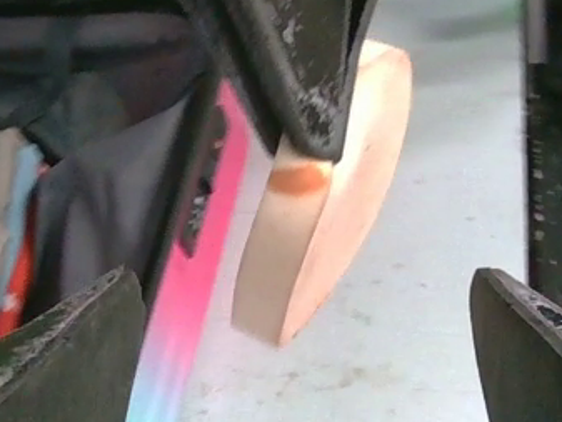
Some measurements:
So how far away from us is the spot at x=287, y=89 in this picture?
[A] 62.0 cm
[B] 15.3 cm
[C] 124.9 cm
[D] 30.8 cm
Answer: B
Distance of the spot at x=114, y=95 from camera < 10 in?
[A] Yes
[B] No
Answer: B
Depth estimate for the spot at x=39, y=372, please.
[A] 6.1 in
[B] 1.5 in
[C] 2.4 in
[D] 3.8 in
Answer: D
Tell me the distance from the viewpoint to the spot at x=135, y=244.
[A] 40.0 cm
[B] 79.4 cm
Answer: A
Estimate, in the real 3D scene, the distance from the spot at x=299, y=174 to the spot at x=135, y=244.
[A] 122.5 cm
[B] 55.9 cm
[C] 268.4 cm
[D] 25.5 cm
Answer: D
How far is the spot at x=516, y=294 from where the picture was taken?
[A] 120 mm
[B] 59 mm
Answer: A
